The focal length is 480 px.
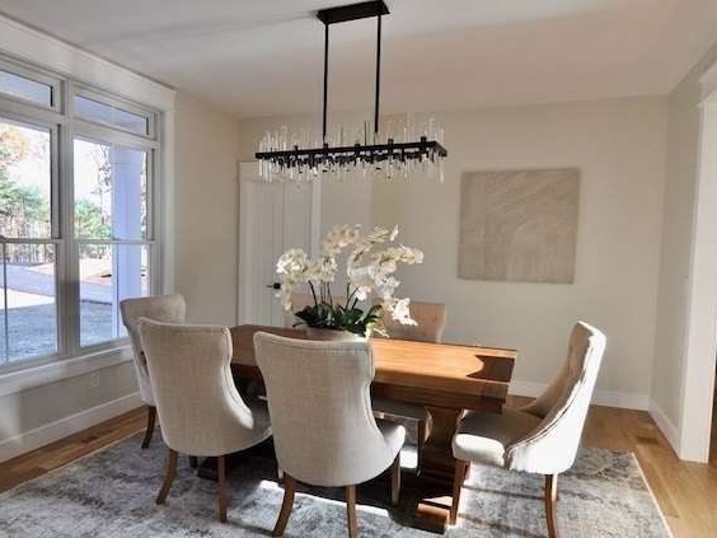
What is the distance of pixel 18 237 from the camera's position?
9.71 ft

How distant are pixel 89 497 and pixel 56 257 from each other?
1590 mm

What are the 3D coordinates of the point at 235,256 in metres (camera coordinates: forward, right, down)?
(4.94, -1.26, -0.13)

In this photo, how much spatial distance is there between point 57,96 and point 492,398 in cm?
323

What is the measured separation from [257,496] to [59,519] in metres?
0.91

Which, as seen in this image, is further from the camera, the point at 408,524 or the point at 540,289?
the point at 540,289

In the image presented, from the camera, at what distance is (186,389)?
2.15 m

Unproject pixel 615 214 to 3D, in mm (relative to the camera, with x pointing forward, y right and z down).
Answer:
(3992, 2117, -450)

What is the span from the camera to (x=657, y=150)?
3.86 metres

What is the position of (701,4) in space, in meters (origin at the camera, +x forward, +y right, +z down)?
(2.40, 1.69, -1.31)

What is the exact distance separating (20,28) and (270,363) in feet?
8.36

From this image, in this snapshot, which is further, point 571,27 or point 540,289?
point 540,289

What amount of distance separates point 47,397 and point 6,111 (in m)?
1.79

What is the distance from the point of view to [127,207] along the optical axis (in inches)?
149

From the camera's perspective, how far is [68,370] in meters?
3.22

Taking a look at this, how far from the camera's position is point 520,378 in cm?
430

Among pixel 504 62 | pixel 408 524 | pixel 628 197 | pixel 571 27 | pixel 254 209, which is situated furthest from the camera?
pixel 254 209

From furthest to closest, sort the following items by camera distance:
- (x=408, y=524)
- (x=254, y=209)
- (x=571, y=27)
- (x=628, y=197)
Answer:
(x=254, y=209)
(x=628, y=197)
(x=571, y=27)
(x=408, y=524)

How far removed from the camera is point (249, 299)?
4.95 meters

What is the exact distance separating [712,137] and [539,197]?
4.44 feet

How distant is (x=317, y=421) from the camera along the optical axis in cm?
193

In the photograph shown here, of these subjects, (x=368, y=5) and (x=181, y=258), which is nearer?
(x=368, y=5)

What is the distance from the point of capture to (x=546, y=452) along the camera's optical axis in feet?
6.76
